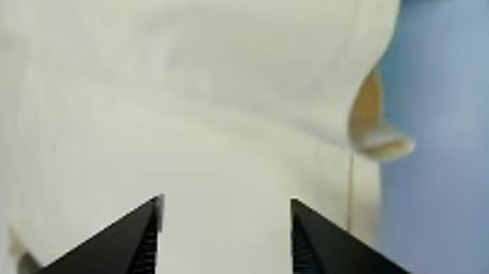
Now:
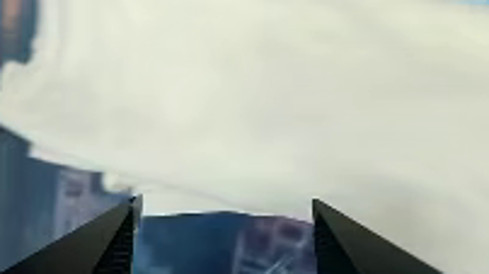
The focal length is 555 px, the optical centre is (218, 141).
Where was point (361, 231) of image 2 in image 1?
on the gripper
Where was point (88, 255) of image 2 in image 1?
on the gripper
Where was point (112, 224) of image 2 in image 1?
on the gripper
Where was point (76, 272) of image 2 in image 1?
on the gripper
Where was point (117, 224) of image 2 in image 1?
on the gripper
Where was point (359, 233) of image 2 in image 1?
on the gripper
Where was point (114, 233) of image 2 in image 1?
on the gripper
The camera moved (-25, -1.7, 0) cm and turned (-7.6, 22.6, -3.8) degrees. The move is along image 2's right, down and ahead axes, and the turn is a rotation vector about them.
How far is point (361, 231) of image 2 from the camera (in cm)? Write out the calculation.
Same point in image 1: it moves with the camera, so can't triangulate
Depth ≈ 18.1 cm
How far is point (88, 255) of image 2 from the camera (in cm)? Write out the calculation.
Same point in image 1: it moves with the camera, so can't triangulate
Depth ≈ 14.3 cm
